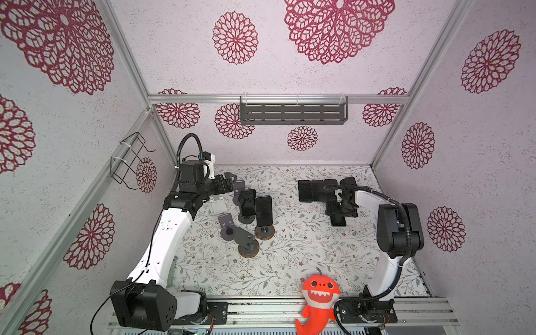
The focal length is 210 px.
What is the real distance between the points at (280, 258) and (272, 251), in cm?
4.4
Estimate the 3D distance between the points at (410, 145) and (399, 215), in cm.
58.7
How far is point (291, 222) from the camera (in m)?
1.000
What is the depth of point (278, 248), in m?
0.921
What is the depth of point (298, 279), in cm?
83.5
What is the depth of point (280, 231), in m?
0.970
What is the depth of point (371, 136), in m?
1.135
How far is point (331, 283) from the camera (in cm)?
74.0
